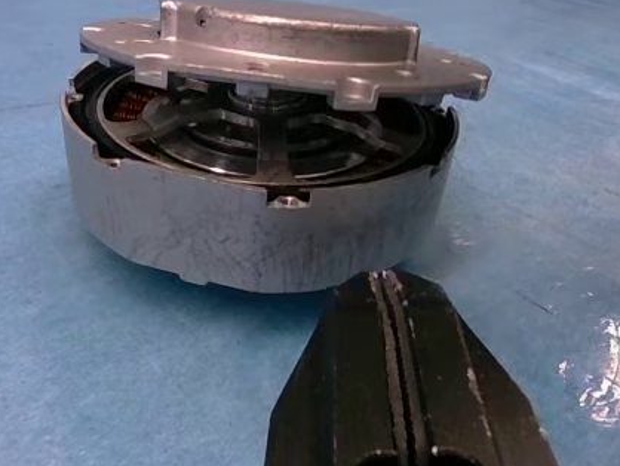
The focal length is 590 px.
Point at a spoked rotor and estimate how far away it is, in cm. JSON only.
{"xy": [252, 137], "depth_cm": 12.6}
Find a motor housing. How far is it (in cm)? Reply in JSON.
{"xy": [246, 217], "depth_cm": 10.8}
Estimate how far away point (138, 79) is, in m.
0.11
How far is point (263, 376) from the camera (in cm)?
11.4
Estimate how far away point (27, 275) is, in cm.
13.0
